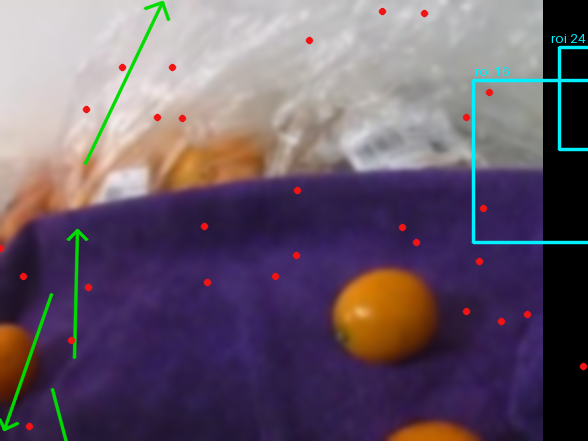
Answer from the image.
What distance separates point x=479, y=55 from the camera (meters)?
Approximately 0.25 m

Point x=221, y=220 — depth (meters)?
Approximately 0.26 m

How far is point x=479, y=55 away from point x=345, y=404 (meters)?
Approximately 0.20 m

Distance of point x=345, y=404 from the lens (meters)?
Approximately 0.16 m

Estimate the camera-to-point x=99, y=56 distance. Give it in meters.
Approximately 0.34 m

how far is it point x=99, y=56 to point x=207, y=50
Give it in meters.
Approximately 0.08 m

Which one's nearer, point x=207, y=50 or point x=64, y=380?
Point x=64, y=380

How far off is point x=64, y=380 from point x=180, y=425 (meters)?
Approximately 0.08 m

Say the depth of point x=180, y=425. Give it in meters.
Approximately 0.18 m

